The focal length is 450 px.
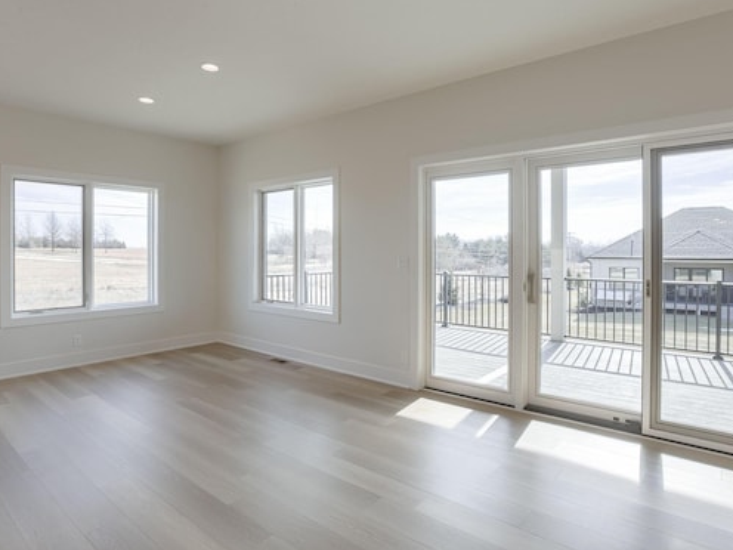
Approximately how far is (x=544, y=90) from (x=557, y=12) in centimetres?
72

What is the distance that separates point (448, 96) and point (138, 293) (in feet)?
14.6

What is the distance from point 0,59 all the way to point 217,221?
3.15 m

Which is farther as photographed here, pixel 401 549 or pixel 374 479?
pixel 374 479

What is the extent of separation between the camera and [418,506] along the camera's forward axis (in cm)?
230

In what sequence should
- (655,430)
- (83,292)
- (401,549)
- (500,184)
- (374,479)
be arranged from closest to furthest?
(401,549)
(374,479)
(655,430)
(500,184)
(83,292)

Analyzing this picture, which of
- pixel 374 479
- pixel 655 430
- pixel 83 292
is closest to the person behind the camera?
pixel 374 479

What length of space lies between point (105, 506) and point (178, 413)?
1.32 metres

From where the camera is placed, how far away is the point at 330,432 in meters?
3.26

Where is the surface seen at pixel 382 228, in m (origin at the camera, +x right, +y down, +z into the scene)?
(0.16, -0.47, 4.46)

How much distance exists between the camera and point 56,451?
300 cm

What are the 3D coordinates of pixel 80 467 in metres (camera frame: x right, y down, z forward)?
(-1.68, 1.14, 2.77)

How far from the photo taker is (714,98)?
265 cm

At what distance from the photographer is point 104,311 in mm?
5418

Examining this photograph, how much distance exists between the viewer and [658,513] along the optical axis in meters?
2.16

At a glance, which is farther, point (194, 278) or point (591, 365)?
point (194, 278)

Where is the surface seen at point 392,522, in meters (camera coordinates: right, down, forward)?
(0.13, 1.18, 2.16)

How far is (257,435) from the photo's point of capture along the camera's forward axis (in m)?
3.21

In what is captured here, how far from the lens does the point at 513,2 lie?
2573mm

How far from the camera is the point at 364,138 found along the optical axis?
15.0ft

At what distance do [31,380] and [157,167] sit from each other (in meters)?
2.74

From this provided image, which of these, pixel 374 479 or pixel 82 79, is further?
pixel 82 79

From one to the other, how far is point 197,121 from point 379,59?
2654 mm
